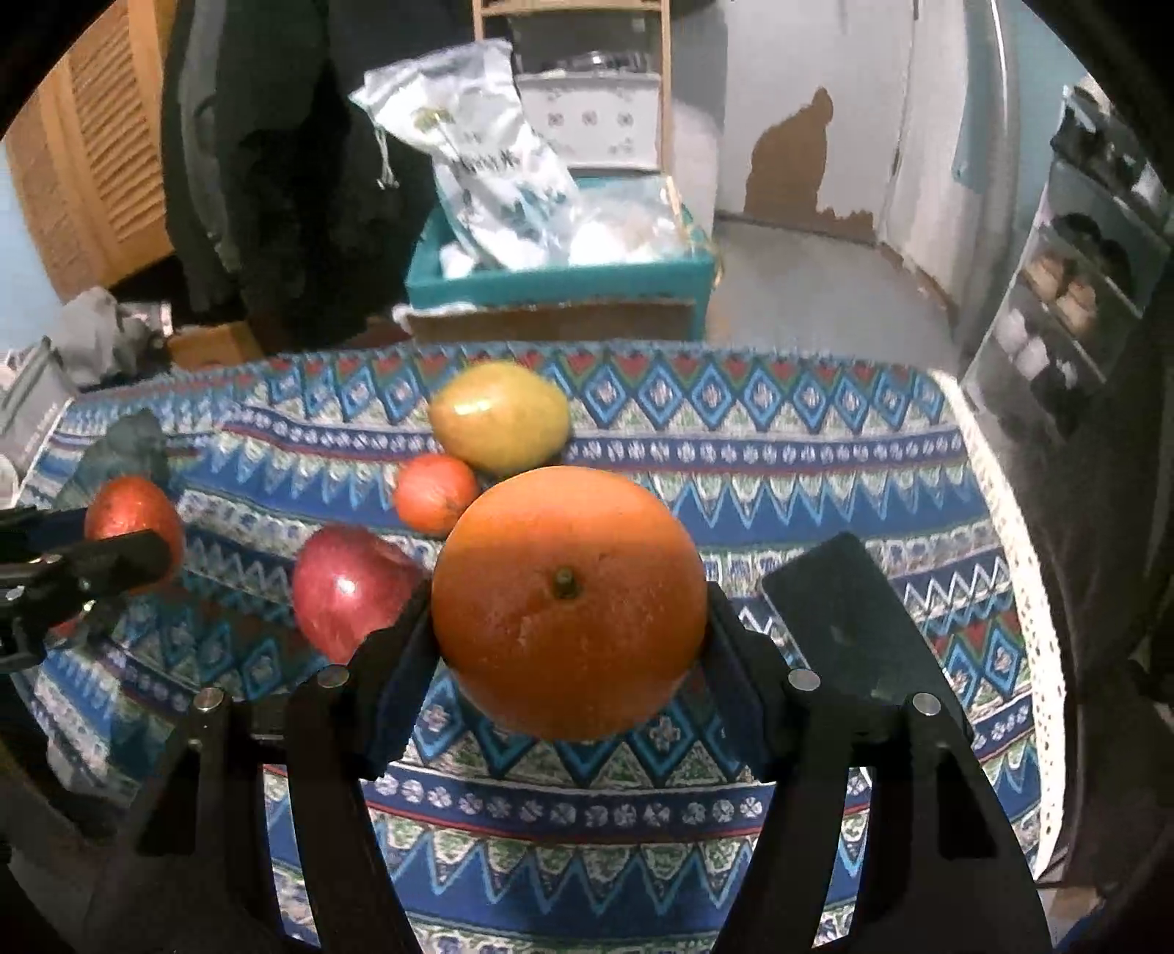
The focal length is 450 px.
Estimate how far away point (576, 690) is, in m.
0.081
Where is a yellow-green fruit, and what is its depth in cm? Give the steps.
Pixel: (498, 413)
Endpoints: (440, 388), (562, 452)
Span in the image = √((562 - 440)² + (452 - 388)²) = 138 px
True span ≈ 7.7 cm
Distance = focal length · true span / span in the image = 450 · 7.7 / 138 = 25.1 cm
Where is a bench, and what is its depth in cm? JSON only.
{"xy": [808, 455], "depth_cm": 27.1}
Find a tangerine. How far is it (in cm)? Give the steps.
Pixel: (434, 491)
Endpoints: (405, 524), (456, 458)
Span in the image = √((456 - 405)² + (524 - 458)²) = 83 px
True span ≈ 4.5 cm
Distance = focal length · true span / span in the image = 450 · 4.5 / 83 = 24.4 cm
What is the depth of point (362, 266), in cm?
61.5
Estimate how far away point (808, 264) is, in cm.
118.5
